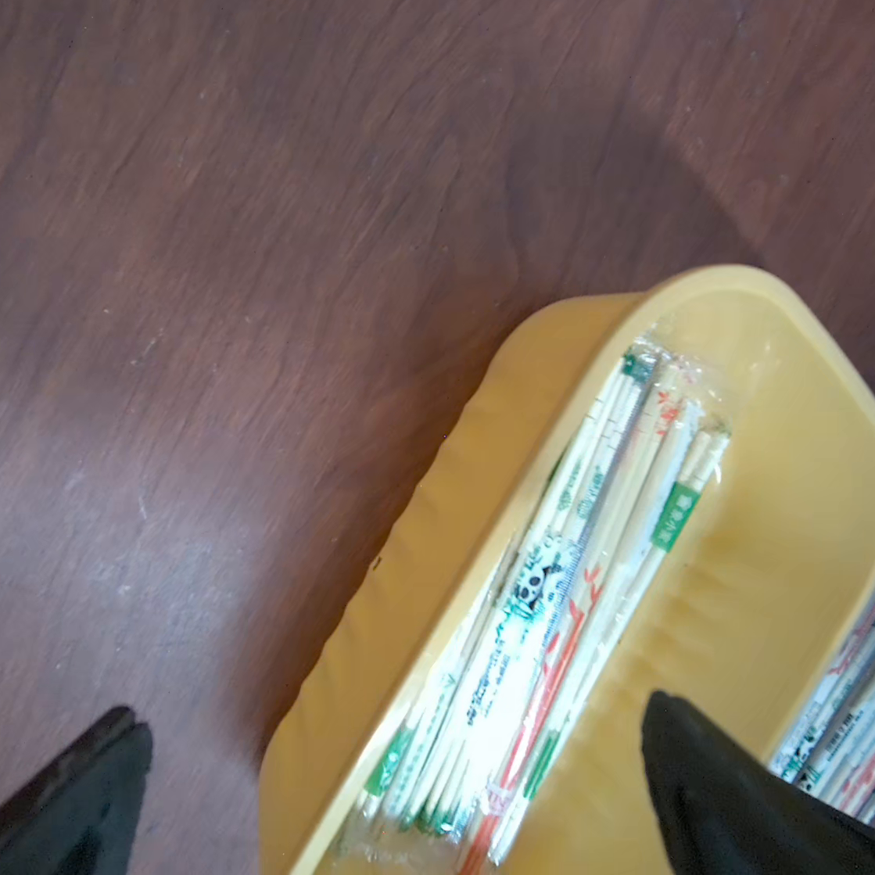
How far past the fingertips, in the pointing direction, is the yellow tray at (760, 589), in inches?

roughly 4.1 inches

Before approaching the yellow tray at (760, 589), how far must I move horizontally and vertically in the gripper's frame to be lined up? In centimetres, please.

15.1 centimetres to the right; 7.6 centimetres down

